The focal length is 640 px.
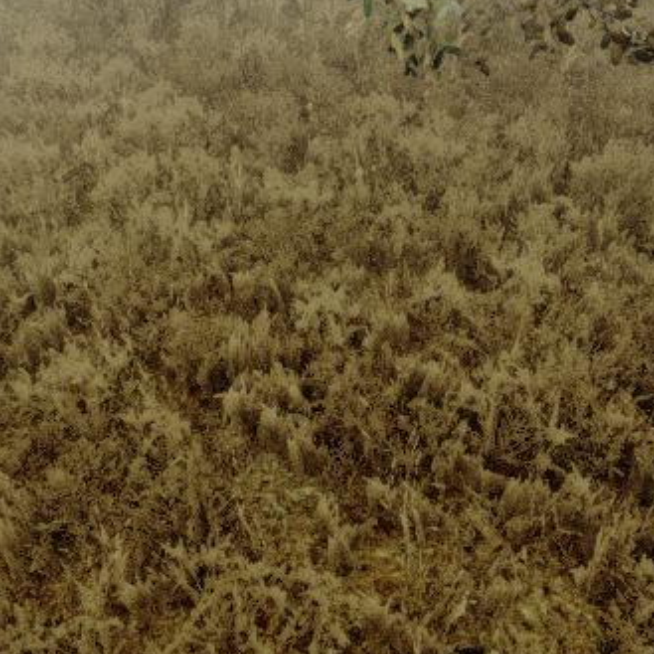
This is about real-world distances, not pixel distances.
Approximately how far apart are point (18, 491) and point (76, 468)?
0.44 metres

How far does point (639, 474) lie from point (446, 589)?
1220 millimetres

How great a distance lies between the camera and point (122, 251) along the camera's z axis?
13.7ft

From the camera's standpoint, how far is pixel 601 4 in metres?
5.30

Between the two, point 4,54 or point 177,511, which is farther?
point 4,54

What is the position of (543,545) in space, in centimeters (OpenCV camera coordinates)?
(104, 107, 331)

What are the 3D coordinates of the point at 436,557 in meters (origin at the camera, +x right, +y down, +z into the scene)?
(0.51, 1.13, 3.25)

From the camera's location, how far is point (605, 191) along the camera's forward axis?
512cm

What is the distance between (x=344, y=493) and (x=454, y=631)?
0.84 metres

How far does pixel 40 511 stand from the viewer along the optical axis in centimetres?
316

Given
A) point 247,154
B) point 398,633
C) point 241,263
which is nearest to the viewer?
point 398,633

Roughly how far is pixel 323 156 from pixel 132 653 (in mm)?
4414

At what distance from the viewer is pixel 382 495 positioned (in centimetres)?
333

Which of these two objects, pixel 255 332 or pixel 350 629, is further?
pixel 255 332

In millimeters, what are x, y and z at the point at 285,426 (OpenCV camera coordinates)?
(-254, 550, 3559)

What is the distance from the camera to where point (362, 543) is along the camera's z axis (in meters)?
3.30

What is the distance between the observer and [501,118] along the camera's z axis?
20.8ft

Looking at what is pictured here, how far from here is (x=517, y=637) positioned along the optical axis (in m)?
2.61

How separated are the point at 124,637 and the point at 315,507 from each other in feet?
3.71

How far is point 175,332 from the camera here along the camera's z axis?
3.78 meters

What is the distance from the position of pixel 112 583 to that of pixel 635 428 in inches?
111

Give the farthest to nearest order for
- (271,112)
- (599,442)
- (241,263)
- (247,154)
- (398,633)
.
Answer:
(271,112)
(247,154)
(241,263)
(599,442)
(398,633)

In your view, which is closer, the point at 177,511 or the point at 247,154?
the point at 177,511
